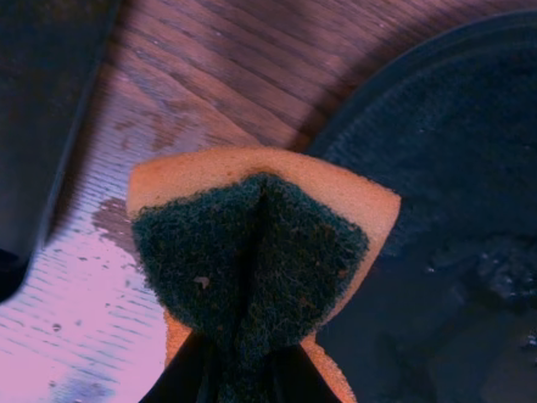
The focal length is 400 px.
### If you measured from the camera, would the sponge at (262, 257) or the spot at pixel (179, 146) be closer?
The sponge at (262, 257) sits closer.

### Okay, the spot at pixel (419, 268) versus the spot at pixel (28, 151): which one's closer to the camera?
Should be the spot at pixel (28, 151).

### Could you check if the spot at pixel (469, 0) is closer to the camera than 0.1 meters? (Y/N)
N

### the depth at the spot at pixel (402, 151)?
Estimated at 0.256 meters.

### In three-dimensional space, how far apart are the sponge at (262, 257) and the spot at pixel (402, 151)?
0.201 meters

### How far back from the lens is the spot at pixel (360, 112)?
Approximately 0.242 meters.

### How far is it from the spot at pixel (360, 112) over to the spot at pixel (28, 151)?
I'd say 0.197 meters.

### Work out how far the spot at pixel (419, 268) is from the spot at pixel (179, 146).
About 0.181 meters, straight-line.

